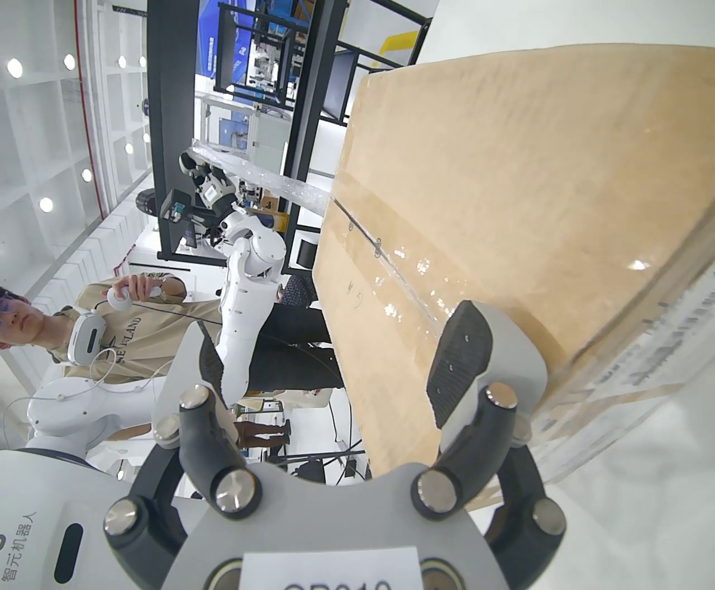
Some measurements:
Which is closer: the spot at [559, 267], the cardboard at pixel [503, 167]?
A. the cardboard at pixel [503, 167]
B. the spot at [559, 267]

B. the spot at [559, 267]

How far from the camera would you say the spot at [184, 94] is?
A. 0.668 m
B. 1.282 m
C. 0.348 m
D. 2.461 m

A. 0.668 m

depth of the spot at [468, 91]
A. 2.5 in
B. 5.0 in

B. 5.0 in

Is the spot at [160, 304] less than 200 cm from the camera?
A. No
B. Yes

B. Yes

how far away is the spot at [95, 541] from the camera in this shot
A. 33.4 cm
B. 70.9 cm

A. 33.4 cm

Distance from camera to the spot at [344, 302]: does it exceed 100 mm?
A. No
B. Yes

B. Yes

